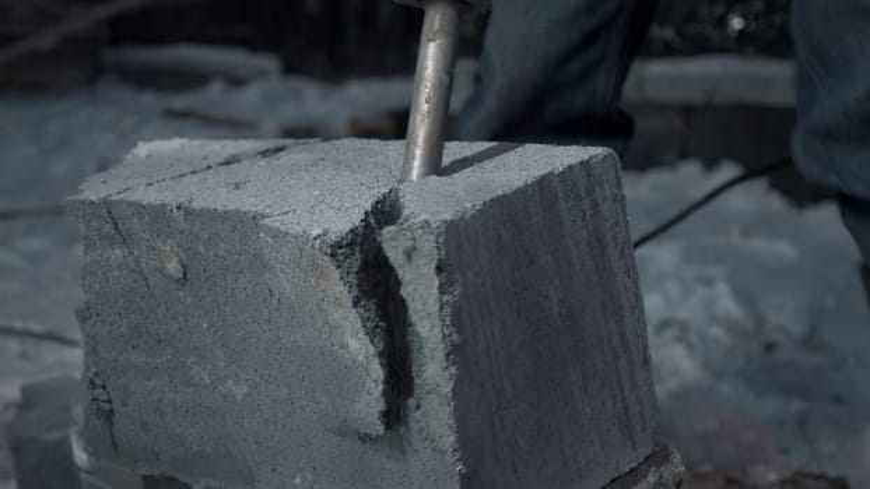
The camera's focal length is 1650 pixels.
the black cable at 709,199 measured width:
0.01 metres.
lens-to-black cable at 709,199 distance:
2.41 metres.
